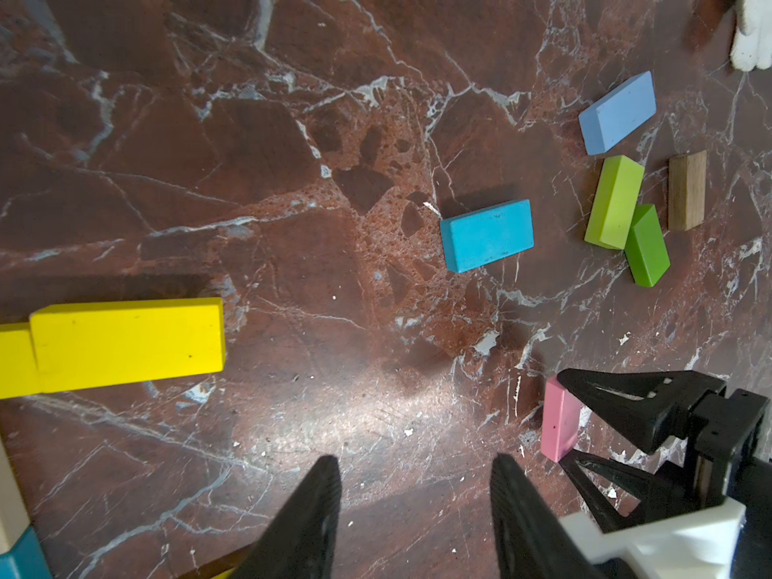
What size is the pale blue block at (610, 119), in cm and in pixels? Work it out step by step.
Actual size ≈ 6.4 cm
Edges: (584, 139), (653, 89)
Size in the image = √((653 − 584)² + (139 − 89)²) = 85 px
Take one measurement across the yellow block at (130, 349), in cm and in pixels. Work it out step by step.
Actual size ≈ 3.1 cm
Edges: (124, 302), (134, 381)
Size in the image = √((134 − 124)² + (381 − 302)²) = 80 px
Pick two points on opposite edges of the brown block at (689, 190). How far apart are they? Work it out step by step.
Actual size ≈ 3.3 cm
Edges: (669, 190), (705, 191)
Size in the image = √((705 − 669)² + (191 − 190)²) = 36 px
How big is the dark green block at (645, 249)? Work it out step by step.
Actual size ≈ 6.5 cm
Edges: (634, 210), (655, 284)
Size in the image = √((655 − 634)² + (284 − 210)²) = 77 px
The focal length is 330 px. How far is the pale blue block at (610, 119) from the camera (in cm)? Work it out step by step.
Distance from the camera = focal length × actual size / size in the image = 330 × 6.4 / 85 = 24.8 cm
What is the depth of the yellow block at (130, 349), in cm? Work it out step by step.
Distance from the camera = focal length × actual size / size in the image = 330 × 3.1 / 80 = 12.8 cm
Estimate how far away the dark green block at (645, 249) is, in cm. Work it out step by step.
Distance from the camera = focal length × actual size / size in the image = 330 × 6.5 / 77 = 27.9 cm
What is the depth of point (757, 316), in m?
0.413
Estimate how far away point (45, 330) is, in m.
0.121
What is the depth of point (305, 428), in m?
0.186
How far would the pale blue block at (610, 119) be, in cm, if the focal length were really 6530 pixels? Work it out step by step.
Distance from the camera = focal length × actual size / size in the image = 6530 × 6.4 / 85 = 491.7 cm
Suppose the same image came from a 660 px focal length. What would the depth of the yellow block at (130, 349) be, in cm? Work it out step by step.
Distance from the camera = focal length × actual size / size in the image = 660 × 3.1 / 80 = 25.6 cm
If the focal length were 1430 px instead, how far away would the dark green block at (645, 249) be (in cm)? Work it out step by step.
Distance from the camera = focal length × actual size / size in the image = 1430 × 6.5 / 77 = 120.7 cm
